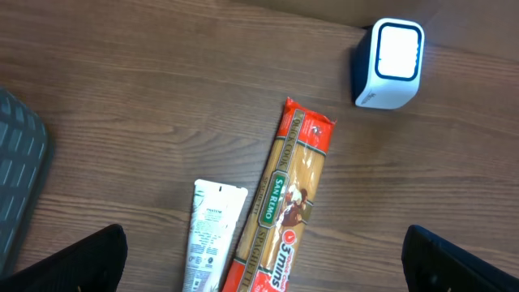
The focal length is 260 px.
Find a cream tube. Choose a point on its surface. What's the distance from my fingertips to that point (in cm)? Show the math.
Where the fingertips would meet: pixel (258, 240), depth: about 9.5 cm
Cream tube: pixel (219, 199), depth: about 36.9 cm
Forward = object depth - fingertip depth = 36.9 - 9.5 = 27.4 cm
Right of the fingertips: about -5.8 cm
Down from the fingertips: about 4.0 cm
Distance = sqrt(forward^2 + right^2 + down^2) = sqrt(27.4^2 + (-5.8)^2 + 4.0^2) = 28.3 cm
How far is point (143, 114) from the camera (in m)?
0.402
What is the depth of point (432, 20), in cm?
46.9
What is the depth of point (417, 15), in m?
0.461
